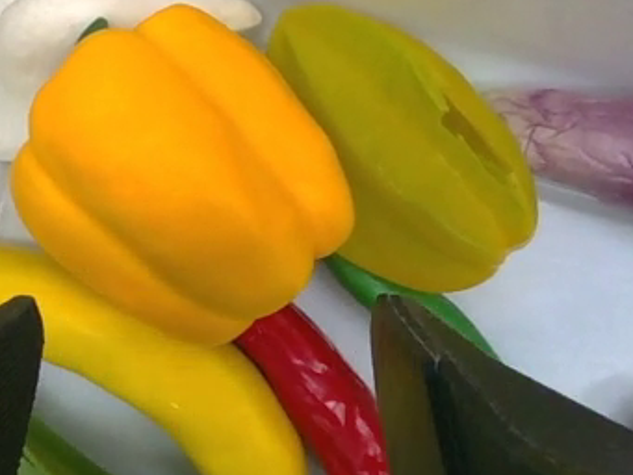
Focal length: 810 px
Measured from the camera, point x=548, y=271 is 11 inches away.
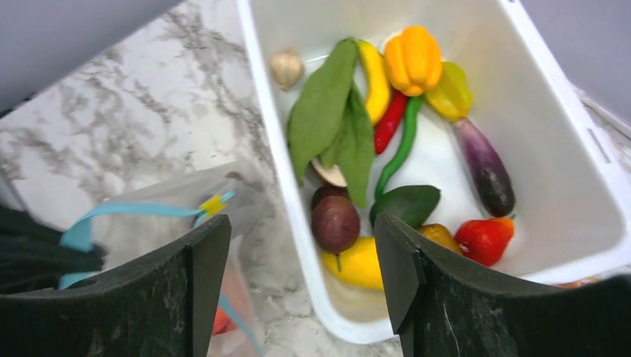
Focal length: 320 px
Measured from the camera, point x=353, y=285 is 16 inches away.
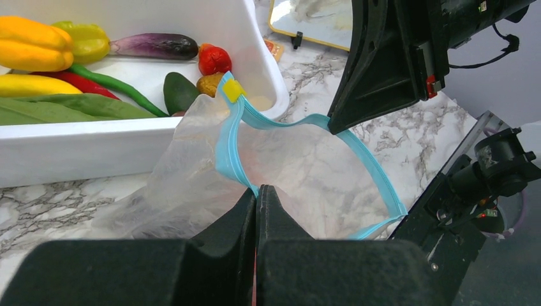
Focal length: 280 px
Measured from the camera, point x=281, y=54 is 24 inches away.
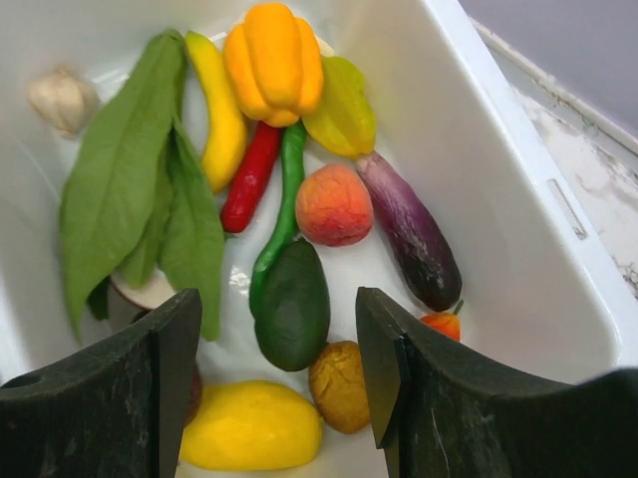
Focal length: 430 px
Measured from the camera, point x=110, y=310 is 13 inches away.
